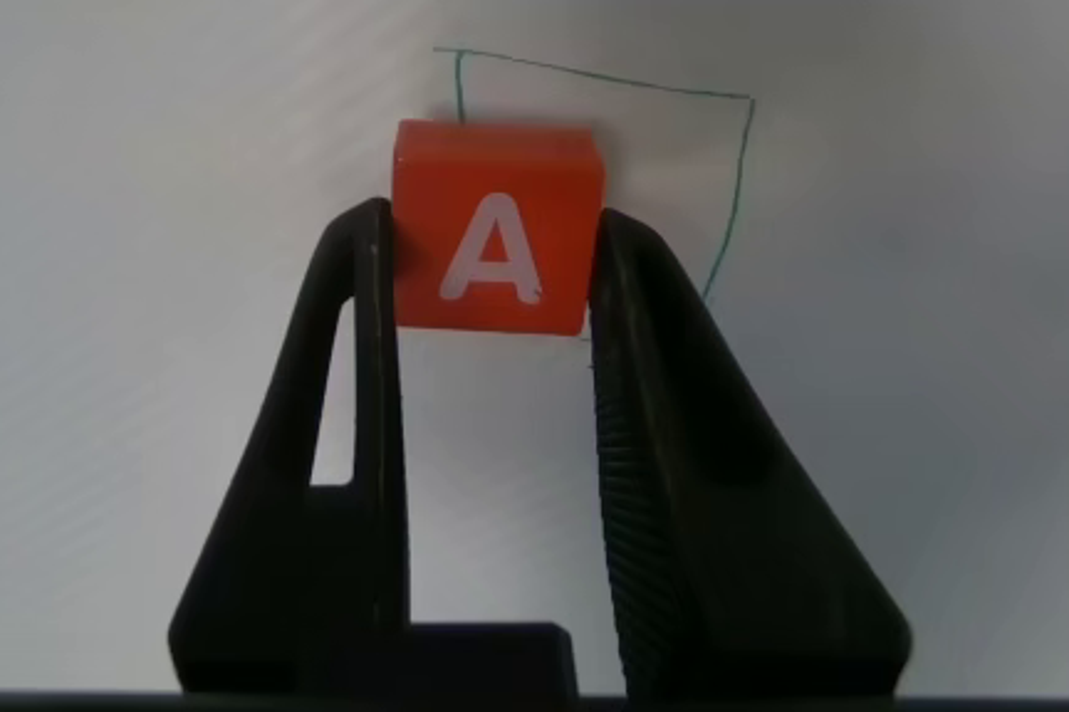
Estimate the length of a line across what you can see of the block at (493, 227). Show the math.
Actual size ≈ 2.9 cm
Edge pixels: (398, 223), (595, 232)
Size in the image = √((595 − 398)² + (232 − 223)²) = 197 px
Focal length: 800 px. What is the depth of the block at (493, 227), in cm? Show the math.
Distance = focal length × actual size / size in the image = 800 × 2.9 / 197 = 11.8 cm
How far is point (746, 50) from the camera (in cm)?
12.4
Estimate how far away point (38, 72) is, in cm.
14.1
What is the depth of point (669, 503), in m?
0.08
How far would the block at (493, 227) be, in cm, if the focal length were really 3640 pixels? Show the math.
Distance = focal length × actual size / size in the image = 3640 × 2.9 / 197 = 53.6 cm
